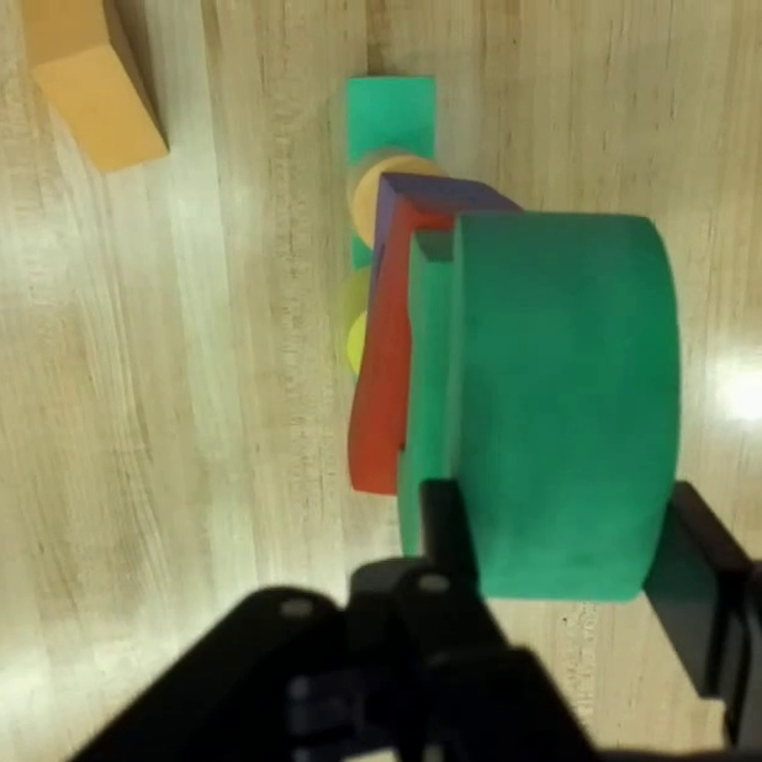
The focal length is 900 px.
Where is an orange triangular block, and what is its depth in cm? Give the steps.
Position in the image: (95, 91)
Edges: (43, 96), (135, 62)
Size in pixels = sqrt((135 - 43)**2 + (96 - 62)**2) = 98 px
Physical size ~ 4.5 cm
Distance from the camera = focal length * physical size / size in pixels = 900 * 4.5 / 98 = 41.3 cm
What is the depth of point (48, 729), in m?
0.59
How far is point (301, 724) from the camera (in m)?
0.11
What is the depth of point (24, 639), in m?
0.56
